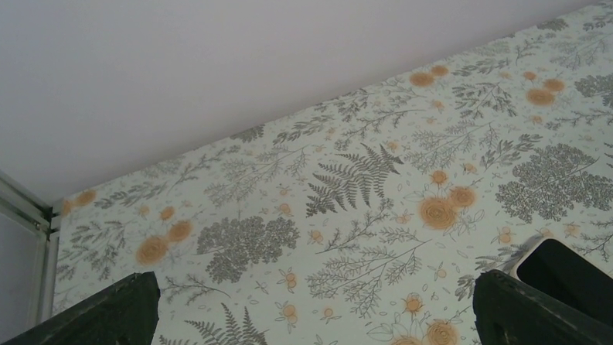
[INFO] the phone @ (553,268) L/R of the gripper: right
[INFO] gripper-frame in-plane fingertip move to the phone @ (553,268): right 9.9 in / down 6.6 in
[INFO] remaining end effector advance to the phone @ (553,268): 7.9 in
